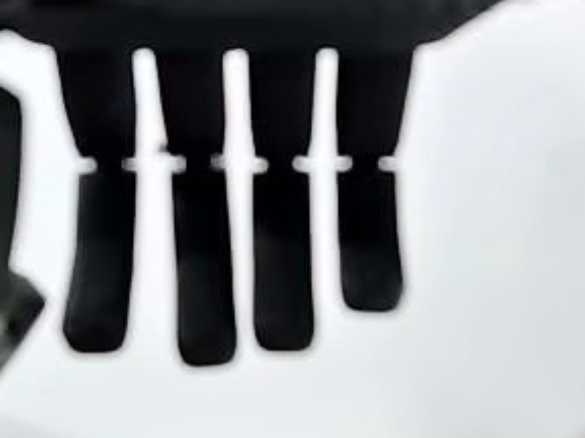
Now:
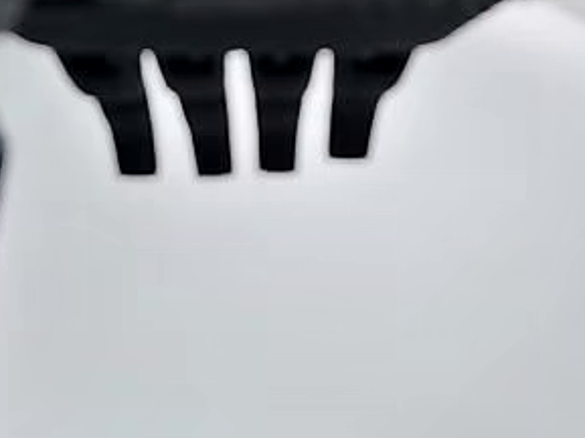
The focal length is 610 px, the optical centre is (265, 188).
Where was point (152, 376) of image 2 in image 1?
[50, 294]
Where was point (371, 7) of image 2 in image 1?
on the gripper
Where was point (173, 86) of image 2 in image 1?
on the gripper
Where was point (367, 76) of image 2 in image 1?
on the gripper
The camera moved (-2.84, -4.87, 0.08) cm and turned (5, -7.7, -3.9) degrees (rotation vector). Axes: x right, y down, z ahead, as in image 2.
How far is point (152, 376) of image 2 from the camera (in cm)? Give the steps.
Match in image 1: (50, 294)
Lens distortion: small
With the camera's turn undone = (50, 294) rotated by (-5, 7.7, 3.9) degrees = (127, 333)
Parallax in y = 333 - 376 = -43 px
Pixels from centre = 333 - 188 = 145 px
Depth = (focal length * move down - pixels from centre * move ahead) / parallax = (610 * (-4.87) - 145 * 0.08) / (-43) = (-2970.7 - 11.6) / (-43) = -2982.3 / (-43) = 69.4 cm
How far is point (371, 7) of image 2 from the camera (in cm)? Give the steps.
Match in image 1: it moves with the camera, so can't triangulate
Depth by eye ≈ 6.8 cm
